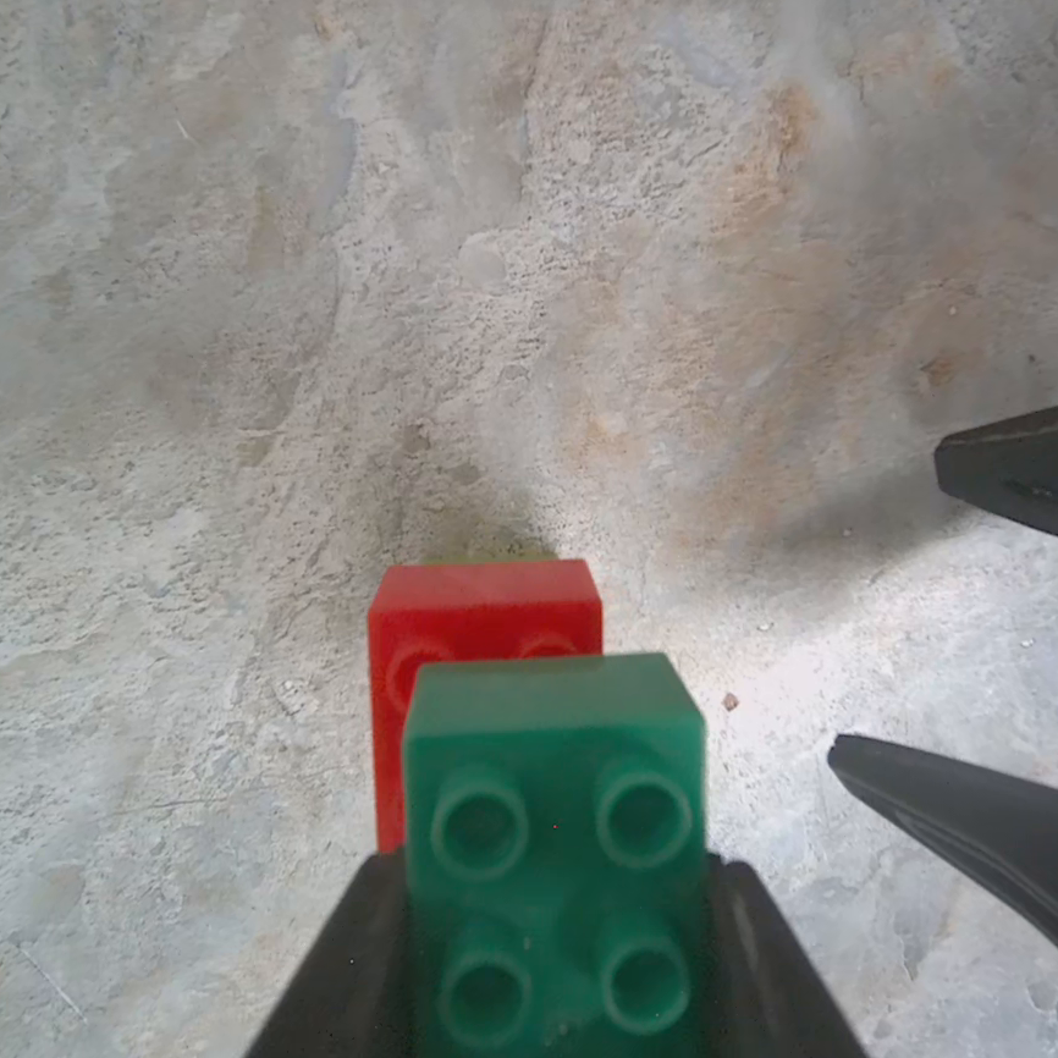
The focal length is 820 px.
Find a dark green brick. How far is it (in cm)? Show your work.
Pixel: (557, 751)
Opposite edges: (410, 891), (703, 886)
Size in the image = √((703 - 410)² + (891 - 886)²) = 293 px
Real size ≈ 2.7 cm
Distance = focal length · real size / size in the image = 820 · 2.7 / 293 = 7.6 cm
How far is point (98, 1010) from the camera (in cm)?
18.9
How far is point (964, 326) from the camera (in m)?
0.181
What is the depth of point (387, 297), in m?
0.170
